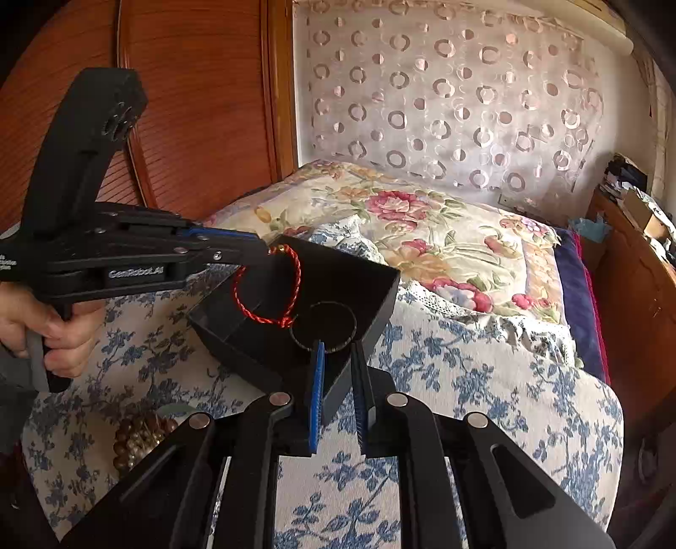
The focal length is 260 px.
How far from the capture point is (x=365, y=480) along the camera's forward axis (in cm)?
13.8

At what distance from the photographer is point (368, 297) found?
0.23m

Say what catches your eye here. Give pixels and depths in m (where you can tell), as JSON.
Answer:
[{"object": "black jewelry box", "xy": [351, 275], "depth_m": 0.230}, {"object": "dark bangle", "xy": [325, 323]}, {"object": "brown bead bracelet", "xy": [137, 437]}]

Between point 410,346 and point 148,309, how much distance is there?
0.974 feet

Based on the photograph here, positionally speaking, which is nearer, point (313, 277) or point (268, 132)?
point (313, 277)

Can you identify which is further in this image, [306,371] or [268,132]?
[268,132]

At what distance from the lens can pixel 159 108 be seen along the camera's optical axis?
575mm

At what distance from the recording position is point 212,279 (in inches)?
11.44

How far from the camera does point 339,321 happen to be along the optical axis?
0.753ft

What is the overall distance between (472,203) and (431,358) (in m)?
1.12

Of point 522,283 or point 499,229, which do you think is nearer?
point 522,283

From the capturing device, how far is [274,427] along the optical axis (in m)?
0.07

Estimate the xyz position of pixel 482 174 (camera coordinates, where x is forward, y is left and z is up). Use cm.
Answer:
(154.9, -105.3, 79.7)

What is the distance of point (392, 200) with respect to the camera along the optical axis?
3.499ft

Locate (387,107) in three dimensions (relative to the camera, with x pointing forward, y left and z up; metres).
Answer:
(1.564, -0.371, 1.297)

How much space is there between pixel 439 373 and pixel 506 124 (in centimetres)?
187.2

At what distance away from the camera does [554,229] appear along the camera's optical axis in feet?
3.00

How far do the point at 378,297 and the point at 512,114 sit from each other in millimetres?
1863
